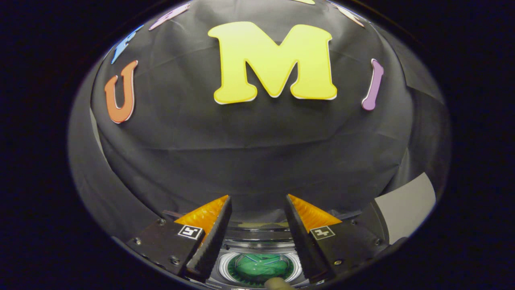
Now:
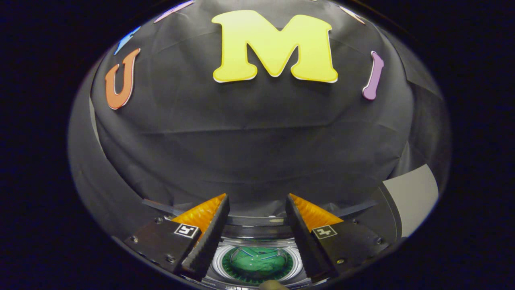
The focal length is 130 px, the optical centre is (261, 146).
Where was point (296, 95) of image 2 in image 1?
[296, 113]
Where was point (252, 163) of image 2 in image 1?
[254, 177]
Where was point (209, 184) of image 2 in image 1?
[214, 195]
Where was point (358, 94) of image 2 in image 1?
[358, 106]
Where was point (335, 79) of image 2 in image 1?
[335, 96]
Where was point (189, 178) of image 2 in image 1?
[194, 190]
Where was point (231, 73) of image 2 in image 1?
[232, 94]
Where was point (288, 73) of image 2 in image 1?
[288, 92]
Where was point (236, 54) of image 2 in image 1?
[235, 74]
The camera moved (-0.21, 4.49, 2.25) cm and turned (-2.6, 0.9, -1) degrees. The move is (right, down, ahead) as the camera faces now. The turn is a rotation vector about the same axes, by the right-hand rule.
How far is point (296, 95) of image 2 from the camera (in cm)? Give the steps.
Same point in image 1: (296, 113)
Lens distortion: too large to triangulate
Depth ≈ 34.8 cm
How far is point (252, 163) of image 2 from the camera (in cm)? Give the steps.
Same point in image 1: (254, 177)
Lens distortion: too large to triangulate
Depth ≈ 50.3 cm
